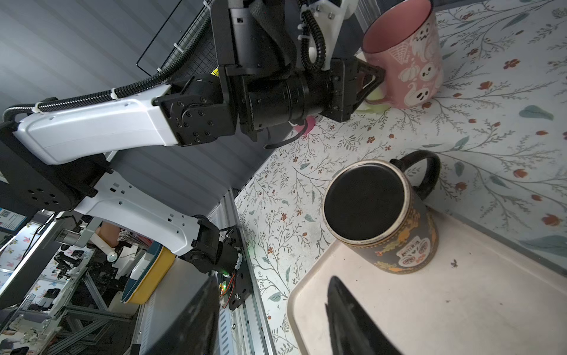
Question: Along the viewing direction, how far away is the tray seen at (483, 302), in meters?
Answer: 0.203

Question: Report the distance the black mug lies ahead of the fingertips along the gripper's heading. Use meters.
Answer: 0.105

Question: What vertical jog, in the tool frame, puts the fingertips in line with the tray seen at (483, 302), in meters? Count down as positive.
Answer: 0.114

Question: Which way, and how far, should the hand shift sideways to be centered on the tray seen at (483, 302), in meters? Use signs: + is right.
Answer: 0.217

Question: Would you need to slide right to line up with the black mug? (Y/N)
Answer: Y

